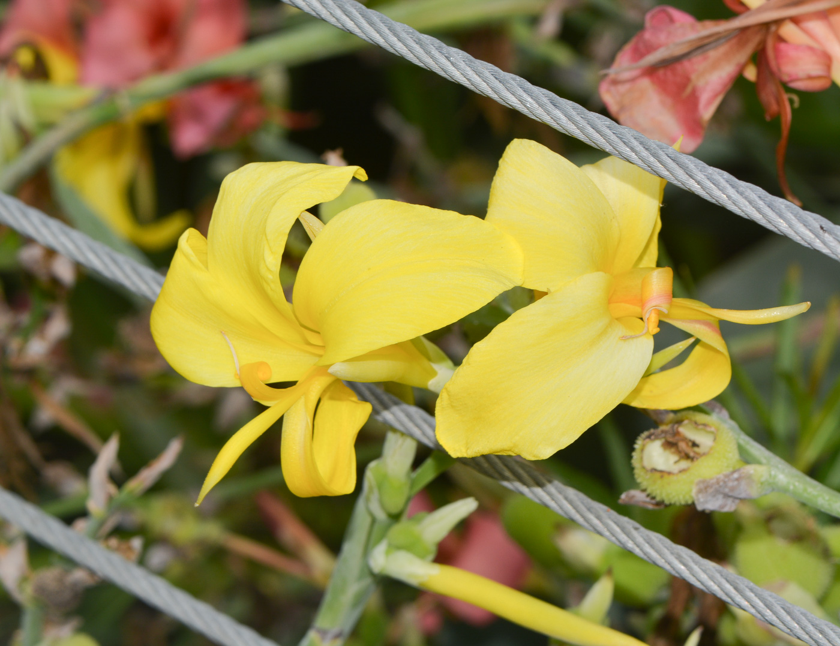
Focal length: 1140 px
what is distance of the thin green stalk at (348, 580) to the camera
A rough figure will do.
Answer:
24 centimetres
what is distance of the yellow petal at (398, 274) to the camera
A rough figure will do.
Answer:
19 centimetres
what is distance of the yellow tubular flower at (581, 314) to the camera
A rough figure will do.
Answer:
19 centimetres
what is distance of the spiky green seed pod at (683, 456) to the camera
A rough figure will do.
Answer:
21 centimetres
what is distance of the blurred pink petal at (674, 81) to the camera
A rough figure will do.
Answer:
24 centimetres
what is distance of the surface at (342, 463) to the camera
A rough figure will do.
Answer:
21 centimetres
